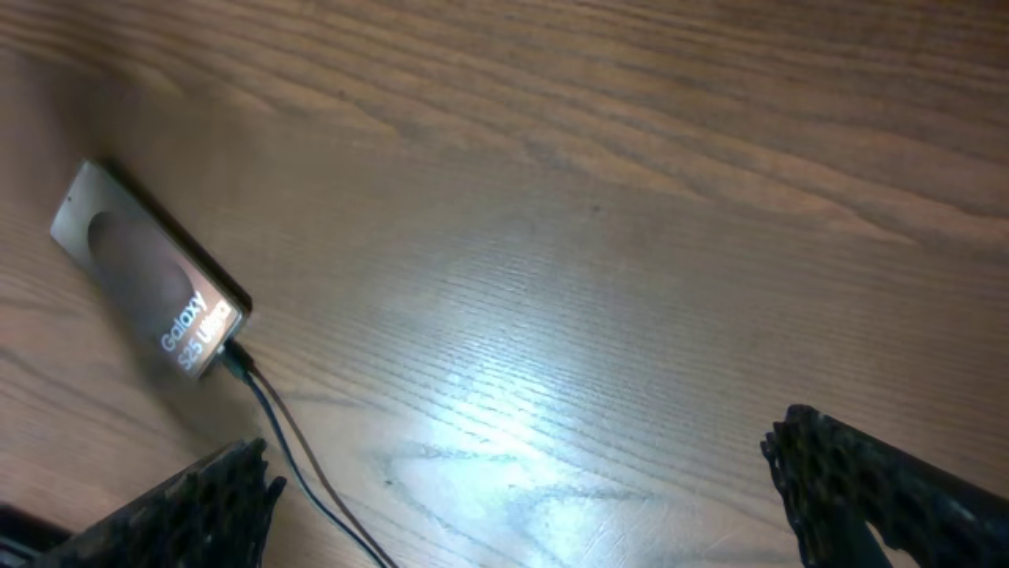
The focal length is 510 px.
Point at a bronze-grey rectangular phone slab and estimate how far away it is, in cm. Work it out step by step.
Position in the image: (180, 306)
Opposite edges: (67, 194), (223, 342)
Apparent size = sqrt((223 - 67)^2 + (342 - 194)^2) = 215 px
Actual size: about 16.1 cm
Depth = focal length * actual size / apparent size = 510 * 16.1 / 215 = 38.2 cm
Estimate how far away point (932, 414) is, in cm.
27.1
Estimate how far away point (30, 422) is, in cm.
42.8
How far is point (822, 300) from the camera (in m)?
0.275
